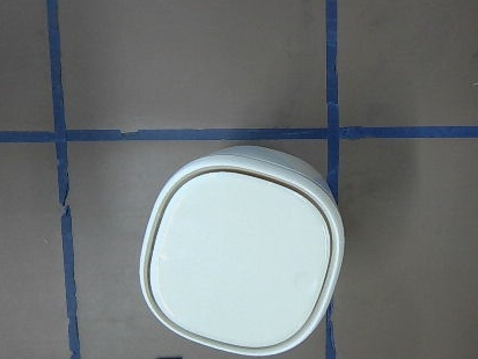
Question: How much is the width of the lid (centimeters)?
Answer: approx. 12.4 centimetres

